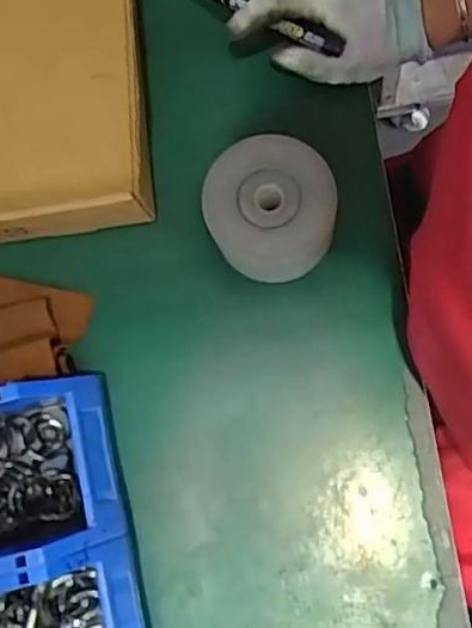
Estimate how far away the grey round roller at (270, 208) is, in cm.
47.1
